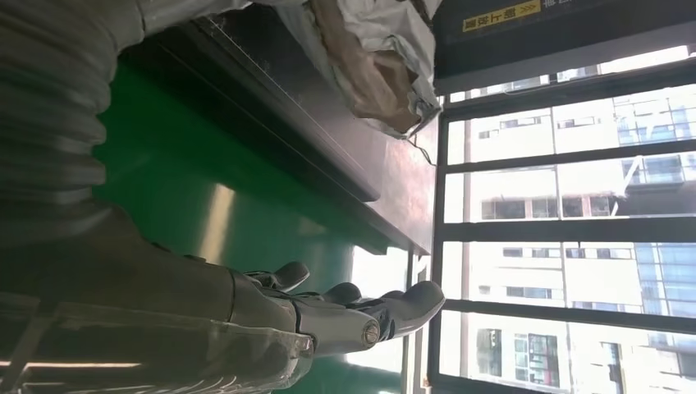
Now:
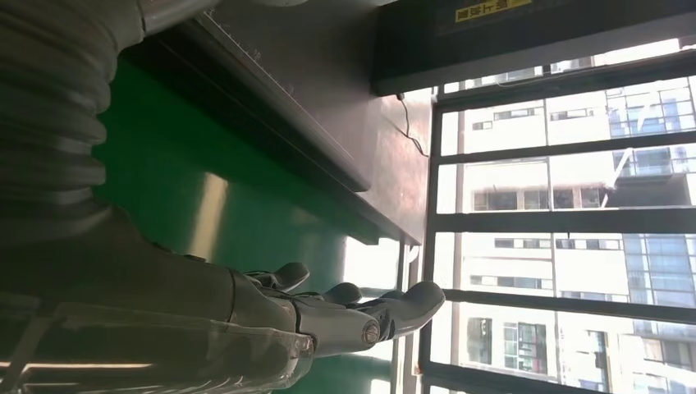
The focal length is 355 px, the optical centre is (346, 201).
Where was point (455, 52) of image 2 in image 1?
[463, 61]
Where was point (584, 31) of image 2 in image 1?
[594, 39]
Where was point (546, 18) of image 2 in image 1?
[554, 26]
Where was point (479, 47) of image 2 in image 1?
[487, 56]
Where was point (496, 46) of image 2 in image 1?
[504, 55]
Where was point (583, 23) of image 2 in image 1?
[593, 31]
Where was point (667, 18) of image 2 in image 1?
[679, 24]
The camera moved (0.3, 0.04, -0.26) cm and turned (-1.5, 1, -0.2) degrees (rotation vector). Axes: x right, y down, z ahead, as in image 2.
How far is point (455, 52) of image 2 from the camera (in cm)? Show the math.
Same point in image 1: (463, 61)
Lens distortion: small
Corrected for the turn = (463, 61) rotated by (1.5, -1, 0.2) degrees = (458, 51)
Disparity in x = 458 − 455 = 3 px, too small to triangulate
Depth ≈ 43.4 cm
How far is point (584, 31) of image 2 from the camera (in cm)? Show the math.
Same point in image 1: (594, 39)
Lens distortion: small
Corrected for the turn = (594, 39) rotated by (1.5, -1, 0.2) degrees = (588, 31)
Disparity in x = 588 − 584 = 4 px, too small to triangulate
Depth ≈ 36.8 cm
